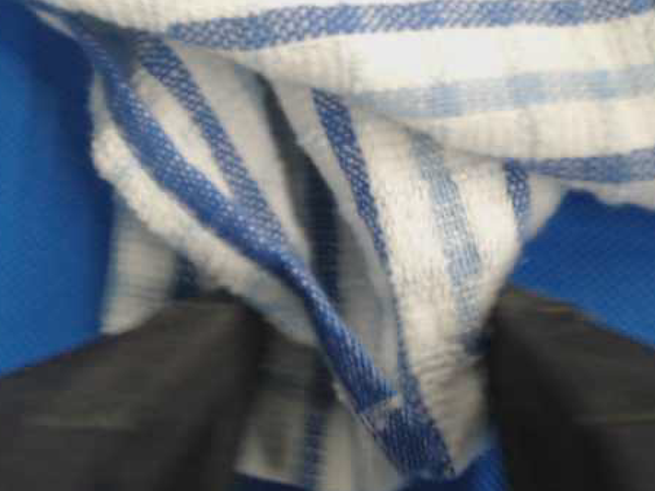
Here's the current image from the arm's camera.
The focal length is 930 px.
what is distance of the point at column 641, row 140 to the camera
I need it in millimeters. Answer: approximately 134 millimeters
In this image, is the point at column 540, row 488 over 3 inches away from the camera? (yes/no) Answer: yes
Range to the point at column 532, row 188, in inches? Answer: approximately 5.4 inches
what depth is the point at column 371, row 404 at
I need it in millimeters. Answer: approximately 130 millimeters
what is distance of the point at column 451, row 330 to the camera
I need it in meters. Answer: approximately 0.131 meters
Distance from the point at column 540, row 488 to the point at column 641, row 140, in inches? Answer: approximately 2.1 inches
